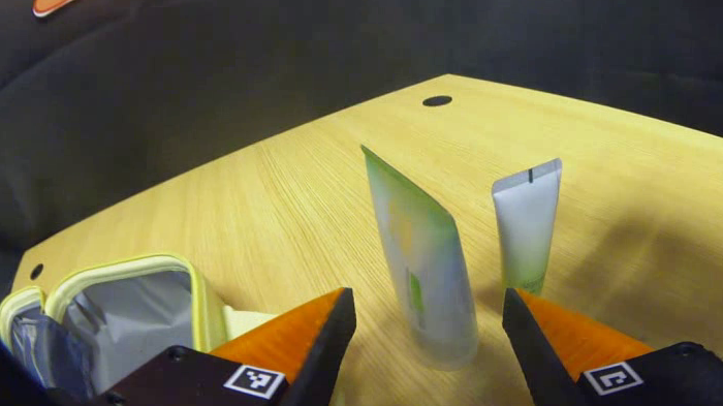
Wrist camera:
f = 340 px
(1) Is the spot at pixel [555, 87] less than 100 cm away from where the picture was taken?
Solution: yes
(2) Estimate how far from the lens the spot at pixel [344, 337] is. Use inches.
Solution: 5.1 in
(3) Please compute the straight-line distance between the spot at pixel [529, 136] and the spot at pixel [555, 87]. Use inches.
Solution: 19.0 in
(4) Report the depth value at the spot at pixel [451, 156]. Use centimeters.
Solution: 41.3 cm
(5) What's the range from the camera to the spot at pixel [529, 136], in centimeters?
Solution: 40.1 cm
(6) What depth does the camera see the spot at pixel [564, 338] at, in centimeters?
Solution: 8.9 cm
